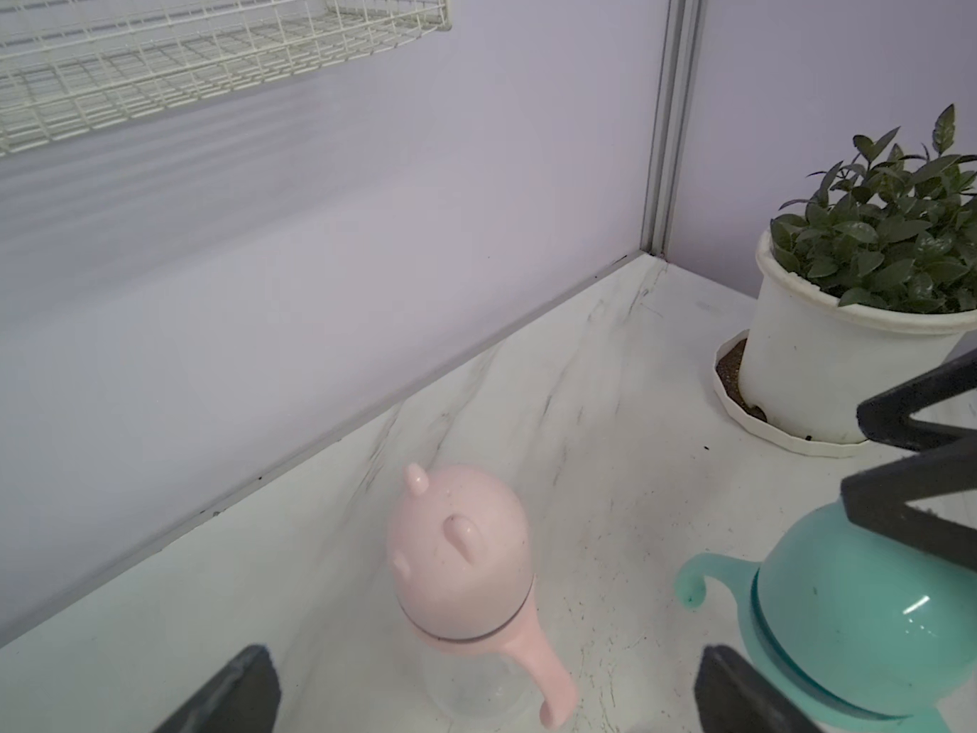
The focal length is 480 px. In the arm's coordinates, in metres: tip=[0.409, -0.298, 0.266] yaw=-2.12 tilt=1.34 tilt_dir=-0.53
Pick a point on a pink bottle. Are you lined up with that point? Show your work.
Pink bottle: at (461, 563)
Where the gripper would land if it went straight down: below the picture
Gap right in the picture: about -0.019 m
Gap up in the picture: about 0.068 m
Picture right, in the arm's axes = (cos(yaw), sin(yaw)) = (cos(-2.12), sin(-2.12)) = (-0.522, -0.853)
Picture up, in the arm's axes = (-sin(yaw), cos(yaw)) = (0.853, -0.522)
Move = gap right * picture right + gap up * picture up = -0.019 * (-0.522, -0.853) + 0.068 * (0.853, -0.522) = (0.068, -0.019) m
Target = tip + move = (0.409, -0.298) + (0.068, -0.019) = (0.477, -0.317) m
Distance to move = sqrt(0.068^2 + (-0.019)^2) = 0.071 m
Lined up (within 0.02 m)? 0.071 >= 0.02, so no
